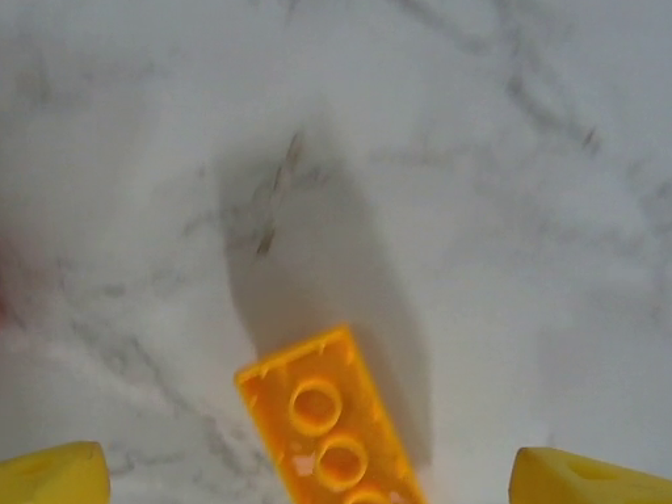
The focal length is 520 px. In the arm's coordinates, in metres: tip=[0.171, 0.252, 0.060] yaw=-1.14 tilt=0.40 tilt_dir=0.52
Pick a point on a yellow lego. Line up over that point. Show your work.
Yellow lego: pixel (340, 458)
Going straight down, the gripper lands at: (316, 409)
Error right in the picture ≈ 0.006 m
Error up in the picture ≈ -0.013 m
Picture right, in the arm's axes = (cos(yaw), sin(yaw)) = (cos(-1.14), sin(-1.14)) = (0.418, -0.909)
Picture up, in the arm's axes = (-sin(yaw), cos(yaw)) = (0.909, 0.418)
Move = error right · picture right + error up · picture up = 0.006 · (0.418, -0.909) + (-0.013) · (0.909, 0.418) = (-0.009, -0.011) m
Goal = tip + move = (0.171, 0.252) + (-0.009, -0.011) = (0.162, 0.241) m
Length of the move = √((-0.009)² + (-0.011)²) = 0.014 m
Lined up before moving (within 0.02 m)? 0.014 < 0.02, so yes
